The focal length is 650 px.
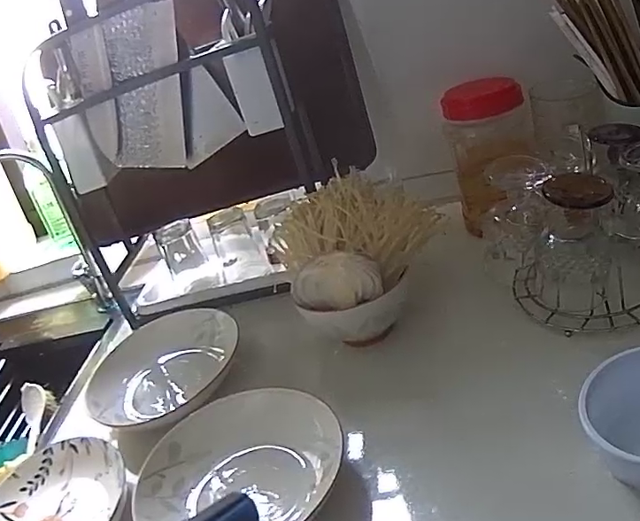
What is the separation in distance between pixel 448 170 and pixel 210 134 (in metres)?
0.306

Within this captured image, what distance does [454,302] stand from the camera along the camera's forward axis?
25.81 inches

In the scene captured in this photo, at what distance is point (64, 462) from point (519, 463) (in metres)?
0.444

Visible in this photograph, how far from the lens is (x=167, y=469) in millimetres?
538

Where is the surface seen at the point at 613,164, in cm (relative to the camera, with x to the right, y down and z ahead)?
(26.3, -9.3, 55.4)

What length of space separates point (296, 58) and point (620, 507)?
1.869 ft

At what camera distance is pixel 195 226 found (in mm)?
840

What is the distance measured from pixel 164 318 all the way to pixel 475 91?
1.423 feet

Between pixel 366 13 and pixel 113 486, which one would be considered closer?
pixel 113 486

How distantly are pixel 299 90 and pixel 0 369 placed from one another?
61.8cm

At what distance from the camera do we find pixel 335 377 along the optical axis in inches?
24.10

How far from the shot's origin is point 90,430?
0.670m

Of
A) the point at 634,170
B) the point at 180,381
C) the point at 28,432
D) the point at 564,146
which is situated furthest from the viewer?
the point at 28,432

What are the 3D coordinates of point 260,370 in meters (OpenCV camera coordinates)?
(-0.062, 0.110, 0.661)

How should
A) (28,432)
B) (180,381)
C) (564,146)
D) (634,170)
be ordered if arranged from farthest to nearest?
1. (28,432)
2. (180,381)
3. (564,146)
4. (634,170)

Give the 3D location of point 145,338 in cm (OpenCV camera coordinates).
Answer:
(-20.4, 8.4, 74.0)

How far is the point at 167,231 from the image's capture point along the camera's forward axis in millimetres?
843

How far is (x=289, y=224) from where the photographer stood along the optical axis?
66.0 centimetres

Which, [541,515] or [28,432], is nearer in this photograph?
[541,515]

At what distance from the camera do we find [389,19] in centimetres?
74.0

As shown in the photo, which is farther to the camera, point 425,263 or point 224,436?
point 425,263

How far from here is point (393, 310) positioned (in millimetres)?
605

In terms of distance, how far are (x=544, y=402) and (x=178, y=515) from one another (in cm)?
31.5
